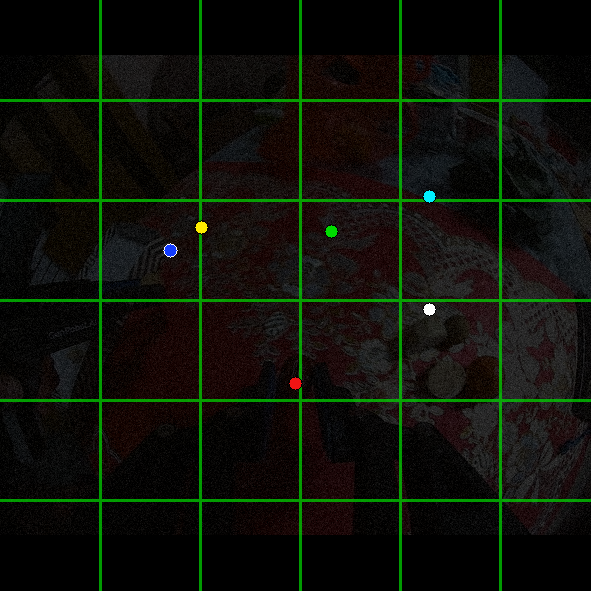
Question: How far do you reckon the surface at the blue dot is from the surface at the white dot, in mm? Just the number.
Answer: 314

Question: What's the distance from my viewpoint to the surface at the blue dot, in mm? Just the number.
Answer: 274

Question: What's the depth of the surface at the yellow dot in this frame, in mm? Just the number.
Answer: 283

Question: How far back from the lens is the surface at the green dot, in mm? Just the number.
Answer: 224

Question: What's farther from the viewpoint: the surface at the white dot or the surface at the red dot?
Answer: surface at the white dot

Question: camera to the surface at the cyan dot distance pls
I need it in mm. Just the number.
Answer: 225

